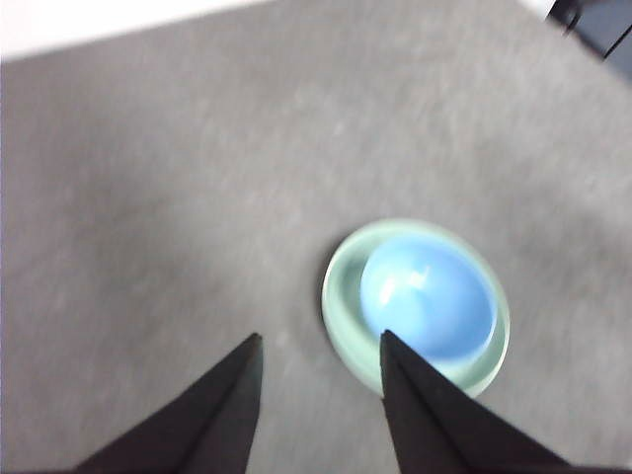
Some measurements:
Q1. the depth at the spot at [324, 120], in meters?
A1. ~0.602 meters

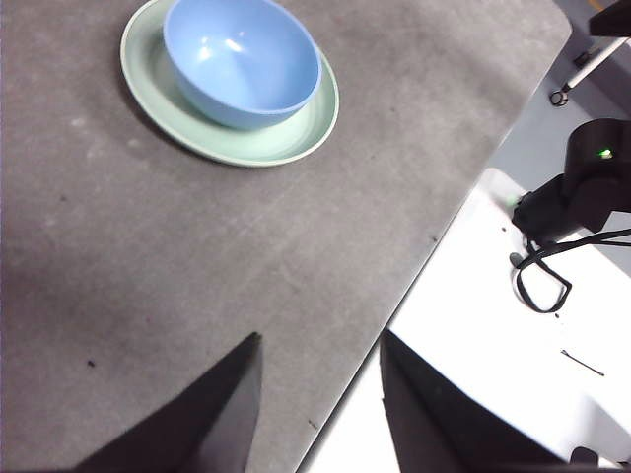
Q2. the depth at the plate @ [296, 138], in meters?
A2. ~0.434 meters

